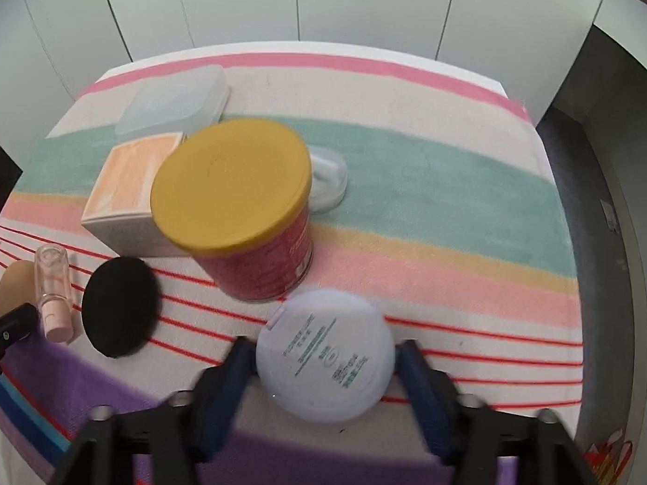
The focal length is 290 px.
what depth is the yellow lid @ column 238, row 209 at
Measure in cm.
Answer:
8.0cm
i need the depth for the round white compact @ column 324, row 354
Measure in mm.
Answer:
107mm
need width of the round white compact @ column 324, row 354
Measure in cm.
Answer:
5.6cm
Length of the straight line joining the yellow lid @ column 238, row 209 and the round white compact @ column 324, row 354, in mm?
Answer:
62mm
